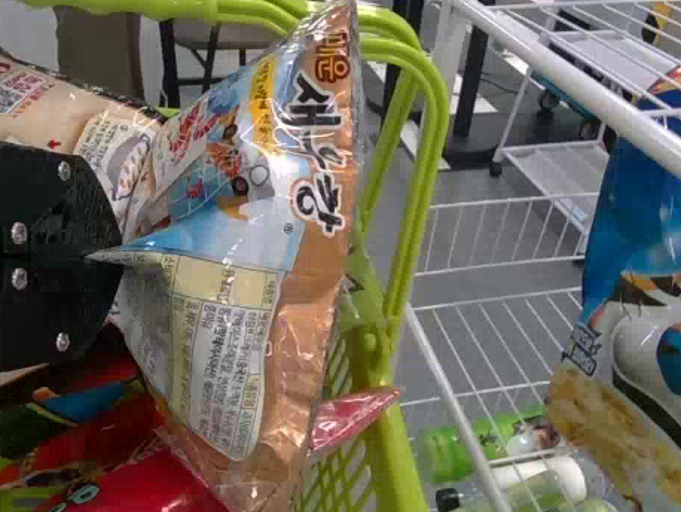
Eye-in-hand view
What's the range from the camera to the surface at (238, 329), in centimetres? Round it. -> 17
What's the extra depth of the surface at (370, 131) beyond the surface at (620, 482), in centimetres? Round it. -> 190
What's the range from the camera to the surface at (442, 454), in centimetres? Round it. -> 69
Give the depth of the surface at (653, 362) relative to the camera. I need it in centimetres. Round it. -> 38
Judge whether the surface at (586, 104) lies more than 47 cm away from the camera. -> no
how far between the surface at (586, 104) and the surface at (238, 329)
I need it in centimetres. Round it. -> 20
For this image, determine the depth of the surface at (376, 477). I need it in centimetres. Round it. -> 28
